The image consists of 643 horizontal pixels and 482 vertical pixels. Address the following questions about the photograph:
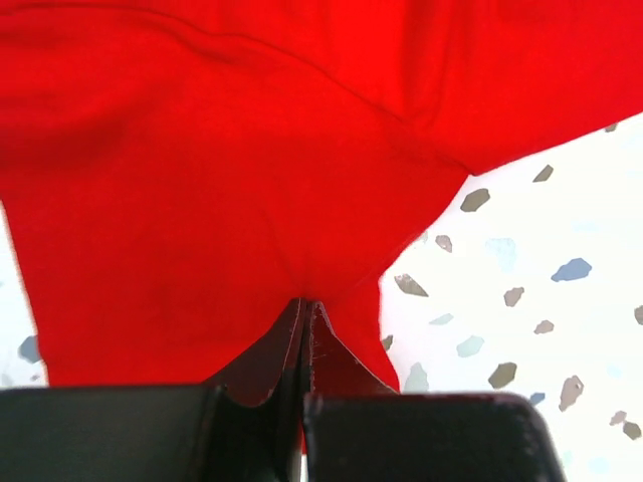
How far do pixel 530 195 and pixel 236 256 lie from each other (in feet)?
0.431

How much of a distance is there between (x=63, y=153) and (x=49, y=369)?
0.312ft

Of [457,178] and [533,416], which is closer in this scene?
[533,416]

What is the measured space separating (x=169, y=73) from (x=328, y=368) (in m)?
0.123

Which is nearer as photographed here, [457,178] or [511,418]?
[511,418]

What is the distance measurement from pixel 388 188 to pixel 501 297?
7.8cm

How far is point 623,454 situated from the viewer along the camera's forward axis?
21.0cm

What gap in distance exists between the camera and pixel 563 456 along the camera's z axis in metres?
0.208

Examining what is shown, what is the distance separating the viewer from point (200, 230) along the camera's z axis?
0.530ft

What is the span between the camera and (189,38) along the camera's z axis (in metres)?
0.142

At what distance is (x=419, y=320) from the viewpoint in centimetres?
18.3

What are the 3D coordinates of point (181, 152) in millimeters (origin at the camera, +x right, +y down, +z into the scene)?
(-58, -36, 153)

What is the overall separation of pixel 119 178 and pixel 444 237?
0.452 ft

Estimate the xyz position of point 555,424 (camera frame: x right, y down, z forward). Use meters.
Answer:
(0.119, 0.094, 0.203)

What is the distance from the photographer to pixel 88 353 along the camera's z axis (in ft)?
0.556

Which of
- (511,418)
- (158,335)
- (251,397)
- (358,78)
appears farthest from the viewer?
(158,335)

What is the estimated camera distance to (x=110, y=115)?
0.146m

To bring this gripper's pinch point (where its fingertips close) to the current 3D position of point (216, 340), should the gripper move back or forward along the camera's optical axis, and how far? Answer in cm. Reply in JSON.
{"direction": "forward", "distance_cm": 2.4}

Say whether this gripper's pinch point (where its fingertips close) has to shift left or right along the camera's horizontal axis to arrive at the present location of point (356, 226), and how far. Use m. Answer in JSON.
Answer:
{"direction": "right", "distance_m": 0.020}

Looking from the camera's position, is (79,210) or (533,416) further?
(79,210)

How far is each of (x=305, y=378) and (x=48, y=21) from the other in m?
0.153

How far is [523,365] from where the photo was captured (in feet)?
0.631

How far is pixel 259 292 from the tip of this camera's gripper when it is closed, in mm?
30

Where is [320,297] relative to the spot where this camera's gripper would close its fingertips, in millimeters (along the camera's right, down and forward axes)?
(5, -1, 22)

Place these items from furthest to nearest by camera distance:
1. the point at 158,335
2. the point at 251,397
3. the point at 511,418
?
1. the point at 158,335
2. the point at 251,397
3. the point at 511,418

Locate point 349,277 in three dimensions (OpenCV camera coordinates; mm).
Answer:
(9, 14, 169)

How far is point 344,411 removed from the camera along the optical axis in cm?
3.2
